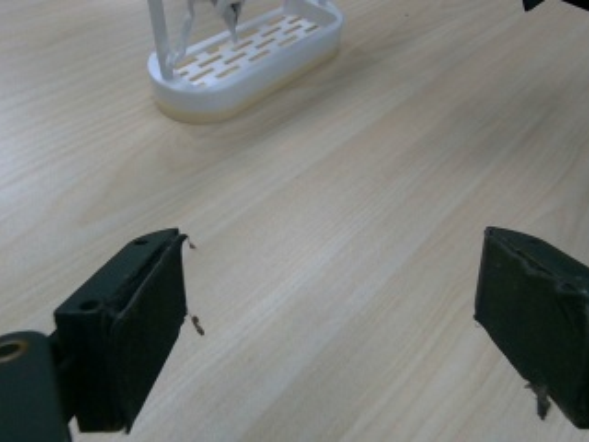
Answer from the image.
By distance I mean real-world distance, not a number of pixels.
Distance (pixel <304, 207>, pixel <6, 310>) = 5.8 inches
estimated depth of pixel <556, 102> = 12.0 inches
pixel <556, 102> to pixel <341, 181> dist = 7.9 inches
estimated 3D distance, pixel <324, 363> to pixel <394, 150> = 5.8 inches
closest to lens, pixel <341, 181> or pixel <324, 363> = pixel <324, 363>
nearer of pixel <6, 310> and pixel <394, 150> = pixel <6, 310>
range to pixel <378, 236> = 8.5 inches
